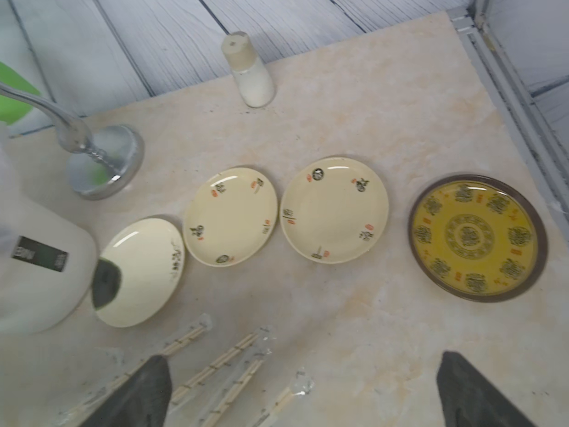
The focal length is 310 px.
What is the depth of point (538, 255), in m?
0.343
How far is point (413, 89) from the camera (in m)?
0.495
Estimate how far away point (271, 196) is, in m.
0.456
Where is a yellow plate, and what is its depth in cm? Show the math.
Pixel: (478, 238)
Opposite edges: (439, 285), (515, 190)
Apparent size = sqrt((515 - 439)^2 + (285 - 190)^2) = 122 px
Physical size: about 14.5 cm
Depth = focal length * physical size / apparent size = 310 * 14.5 / 122 = 36.8 cm
